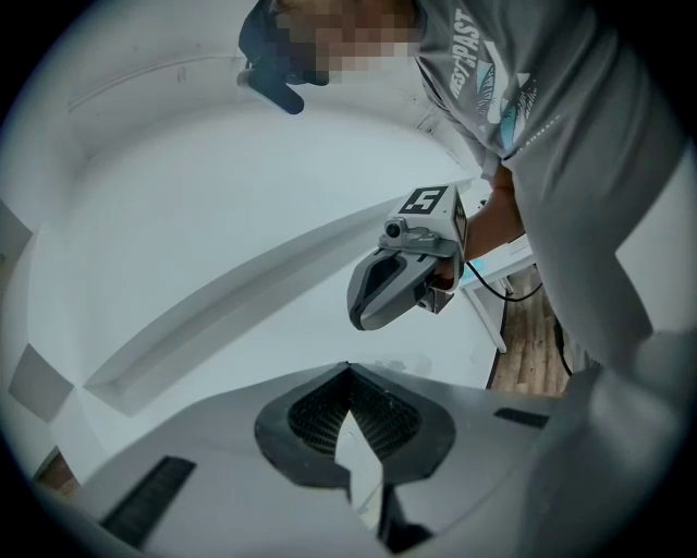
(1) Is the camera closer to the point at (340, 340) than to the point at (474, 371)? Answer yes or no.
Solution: Yes.
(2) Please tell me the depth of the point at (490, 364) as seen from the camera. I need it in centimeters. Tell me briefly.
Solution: Roughly 90.4 centimeters from the viewpoint.
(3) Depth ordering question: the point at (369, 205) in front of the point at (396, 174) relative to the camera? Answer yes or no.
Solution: Yes.
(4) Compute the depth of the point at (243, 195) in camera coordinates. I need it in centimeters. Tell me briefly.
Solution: 47.2 centimeters or so.
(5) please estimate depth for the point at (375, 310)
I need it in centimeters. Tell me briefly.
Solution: About 13.8 centimeters from the camera.
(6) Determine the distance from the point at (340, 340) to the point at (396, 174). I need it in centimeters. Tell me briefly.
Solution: It's about 106.1 centimeters.
